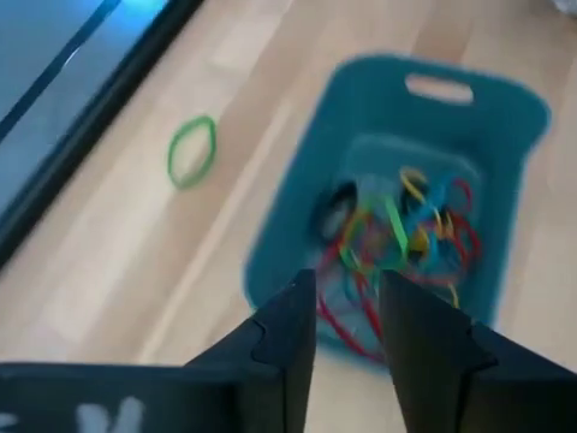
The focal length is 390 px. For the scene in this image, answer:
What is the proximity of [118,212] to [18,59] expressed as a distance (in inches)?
73.30

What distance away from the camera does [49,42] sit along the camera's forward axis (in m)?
1.75

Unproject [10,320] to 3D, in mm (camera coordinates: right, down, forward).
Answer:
(-215, 81, 305)

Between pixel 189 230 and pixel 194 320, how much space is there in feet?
0.24

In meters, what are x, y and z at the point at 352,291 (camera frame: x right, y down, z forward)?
(0.046, 0.054, 0.279)

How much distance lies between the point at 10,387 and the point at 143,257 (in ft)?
0.96

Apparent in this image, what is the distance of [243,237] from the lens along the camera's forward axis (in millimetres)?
313

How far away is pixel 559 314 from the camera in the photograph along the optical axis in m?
0.26

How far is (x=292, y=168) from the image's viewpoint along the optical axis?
9.53 inches

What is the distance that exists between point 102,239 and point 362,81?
9.59 inches

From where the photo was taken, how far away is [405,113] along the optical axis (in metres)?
0.31

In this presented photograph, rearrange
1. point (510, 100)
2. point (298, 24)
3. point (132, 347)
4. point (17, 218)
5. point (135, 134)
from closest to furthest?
point (510, 100) → point (132, 347) → point (17, 218) → point (135, 134) → point (298, 24)

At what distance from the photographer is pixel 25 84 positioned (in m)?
1.66

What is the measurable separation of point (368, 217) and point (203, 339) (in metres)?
0.15

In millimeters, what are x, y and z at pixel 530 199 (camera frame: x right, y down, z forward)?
(190, -14, 298)

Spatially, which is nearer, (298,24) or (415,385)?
(415,385)

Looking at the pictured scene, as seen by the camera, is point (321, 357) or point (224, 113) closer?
point (321, 357)

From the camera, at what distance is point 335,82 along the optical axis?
27.3cm

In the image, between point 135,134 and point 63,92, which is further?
point 63,92

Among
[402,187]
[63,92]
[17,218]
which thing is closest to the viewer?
[402,187]

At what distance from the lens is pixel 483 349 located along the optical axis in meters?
0.06

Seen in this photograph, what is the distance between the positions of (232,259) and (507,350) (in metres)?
0.26

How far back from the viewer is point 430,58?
0.37m
